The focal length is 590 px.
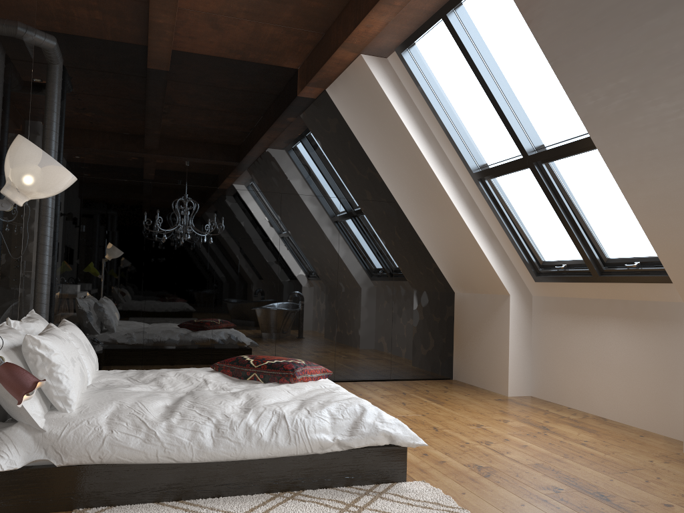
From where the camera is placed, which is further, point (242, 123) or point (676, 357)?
point (242, 123)

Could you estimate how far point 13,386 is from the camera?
220 cm

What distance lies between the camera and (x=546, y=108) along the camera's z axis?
14.3 ft

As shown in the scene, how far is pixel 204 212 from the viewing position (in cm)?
603

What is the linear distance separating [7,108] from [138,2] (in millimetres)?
1632

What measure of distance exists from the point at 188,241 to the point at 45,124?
165 centimetres

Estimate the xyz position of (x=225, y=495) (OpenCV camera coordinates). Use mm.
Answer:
(-562, 1152, 2857)

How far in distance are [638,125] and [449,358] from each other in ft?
13.0

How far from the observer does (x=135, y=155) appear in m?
5.84

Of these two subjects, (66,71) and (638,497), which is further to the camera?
(66,71)

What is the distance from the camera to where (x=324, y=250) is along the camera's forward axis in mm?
6427

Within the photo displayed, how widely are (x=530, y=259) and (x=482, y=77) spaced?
190cm

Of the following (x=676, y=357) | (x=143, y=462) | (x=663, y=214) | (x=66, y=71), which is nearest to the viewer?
(x=143, y=462)

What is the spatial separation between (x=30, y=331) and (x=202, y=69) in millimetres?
3522

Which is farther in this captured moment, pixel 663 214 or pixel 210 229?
pixel 210 229

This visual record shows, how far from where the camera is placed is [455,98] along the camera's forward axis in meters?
5.17

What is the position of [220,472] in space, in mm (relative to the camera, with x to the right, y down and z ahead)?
(-584, 1041, 2854)

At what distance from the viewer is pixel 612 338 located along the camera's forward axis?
16.2 feet

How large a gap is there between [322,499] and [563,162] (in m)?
3.13

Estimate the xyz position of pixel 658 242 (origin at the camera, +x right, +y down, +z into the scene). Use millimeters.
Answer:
(2069, -89, 3867)

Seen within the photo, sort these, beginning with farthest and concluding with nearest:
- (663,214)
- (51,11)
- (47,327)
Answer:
1. (51,11)
2. (663,214)
3. (47,327)

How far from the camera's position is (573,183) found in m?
4.62

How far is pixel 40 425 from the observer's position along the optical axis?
263cm
